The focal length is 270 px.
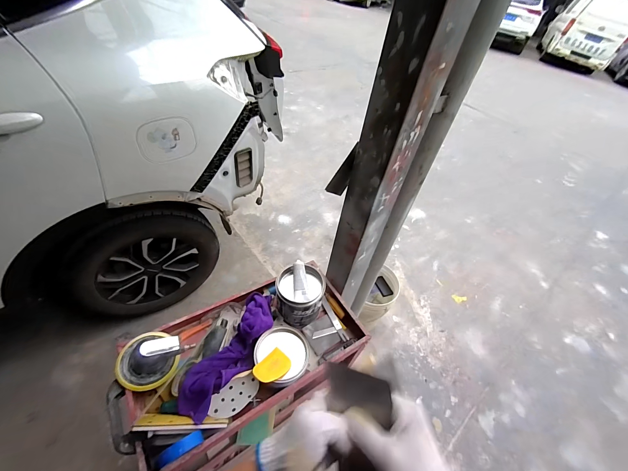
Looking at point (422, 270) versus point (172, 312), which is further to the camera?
point (422, 270)

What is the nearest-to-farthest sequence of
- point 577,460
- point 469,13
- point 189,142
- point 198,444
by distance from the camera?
point 469,13 < point 198,444 < point 189,142 < point 577,460

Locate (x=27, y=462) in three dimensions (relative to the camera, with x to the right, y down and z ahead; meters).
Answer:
(-1.074, 0.854, 1.009)

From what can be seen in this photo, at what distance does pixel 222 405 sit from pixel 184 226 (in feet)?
2.996

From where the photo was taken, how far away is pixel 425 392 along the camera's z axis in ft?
4.705

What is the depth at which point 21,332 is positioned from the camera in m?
1.236

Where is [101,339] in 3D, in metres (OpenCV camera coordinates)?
(-1.138, 0.556, 1.437)

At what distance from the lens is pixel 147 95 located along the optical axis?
136.6 centimetres

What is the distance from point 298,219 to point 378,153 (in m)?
1.689

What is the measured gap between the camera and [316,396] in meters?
0.321

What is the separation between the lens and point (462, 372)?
158.8cm

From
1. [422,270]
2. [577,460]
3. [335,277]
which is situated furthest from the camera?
[422,270]

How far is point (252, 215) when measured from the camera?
2237mm

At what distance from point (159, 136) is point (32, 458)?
130.6 centimetres

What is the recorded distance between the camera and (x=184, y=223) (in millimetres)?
1332

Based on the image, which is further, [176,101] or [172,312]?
[172,312]

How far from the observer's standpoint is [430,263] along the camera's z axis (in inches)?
78.97

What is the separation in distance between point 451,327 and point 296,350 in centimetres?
134.9

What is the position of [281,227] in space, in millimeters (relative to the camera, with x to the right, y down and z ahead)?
(-264, -62, 2192)

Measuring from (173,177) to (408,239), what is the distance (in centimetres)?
173.1

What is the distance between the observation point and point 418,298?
184.4 cm

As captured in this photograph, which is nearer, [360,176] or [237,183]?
[360,176]

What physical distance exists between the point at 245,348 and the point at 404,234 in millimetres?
1788
